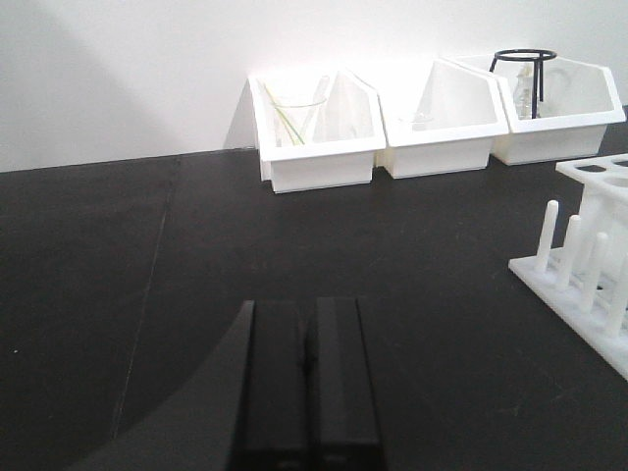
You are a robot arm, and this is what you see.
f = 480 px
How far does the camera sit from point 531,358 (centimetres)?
Roughly 34.1 cm
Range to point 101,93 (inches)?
Roughly 28.9 in
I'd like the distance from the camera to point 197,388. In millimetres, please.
Roughly 82 mm
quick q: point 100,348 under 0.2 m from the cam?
No
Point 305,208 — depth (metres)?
Roughly 0.578 m
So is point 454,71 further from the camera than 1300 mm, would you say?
No
